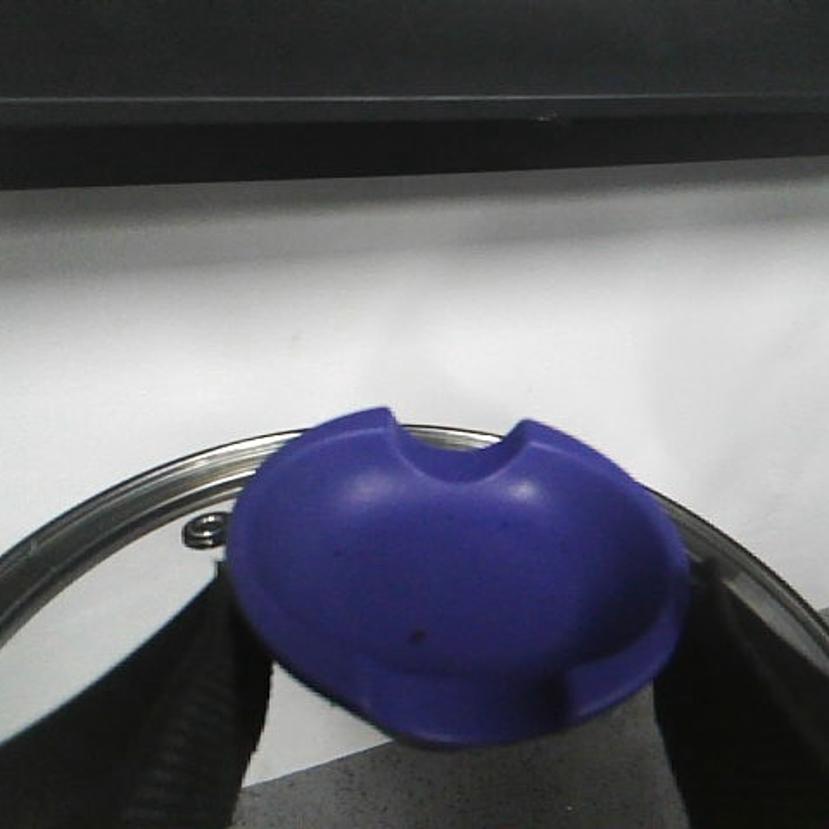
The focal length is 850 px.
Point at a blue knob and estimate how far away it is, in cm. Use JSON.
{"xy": [480, 596], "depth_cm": 11.6}
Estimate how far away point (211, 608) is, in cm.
9.4
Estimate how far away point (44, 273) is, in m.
0.272
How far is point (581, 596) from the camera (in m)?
0.116
